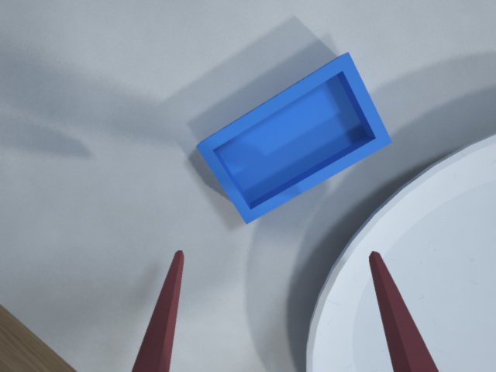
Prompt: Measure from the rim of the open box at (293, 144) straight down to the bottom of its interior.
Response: 1.1 centimeters

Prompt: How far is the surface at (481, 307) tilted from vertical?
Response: 90 deg

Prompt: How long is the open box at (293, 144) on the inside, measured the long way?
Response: 6.5 centimeters

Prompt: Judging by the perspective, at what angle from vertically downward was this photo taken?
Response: 15 deg

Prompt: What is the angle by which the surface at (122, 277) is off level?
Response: 0 deg

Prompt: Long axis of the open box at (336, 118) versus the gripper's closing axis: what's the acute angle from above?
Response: 31 deg

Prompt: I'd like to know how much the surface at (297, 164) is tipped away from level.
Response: 0 deg

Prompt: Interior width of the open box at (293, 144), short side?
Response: 3.3 centimeters

